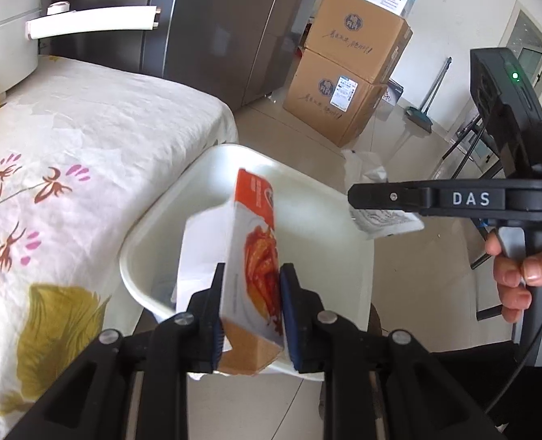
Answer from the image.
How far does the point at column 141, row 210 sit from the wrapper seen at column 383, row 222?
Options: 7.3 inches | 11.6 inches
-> 7.3 inches
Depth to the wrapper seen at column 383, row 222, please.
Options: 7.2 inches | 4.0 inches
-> 7.2 inches
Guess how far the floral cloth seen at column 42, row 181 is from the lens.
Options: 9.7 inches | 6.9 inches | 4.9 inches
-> 4.9 inches
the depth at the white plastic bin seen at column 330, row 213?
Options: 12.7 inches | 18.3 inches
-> 12.7 inches
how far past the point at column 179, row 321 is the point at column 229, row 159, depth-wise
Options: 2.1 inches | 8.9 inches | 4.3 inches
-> 8.9 inches
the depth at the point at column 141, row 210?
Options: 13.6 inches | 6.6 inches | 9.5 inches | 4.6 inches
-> 6.6 inches
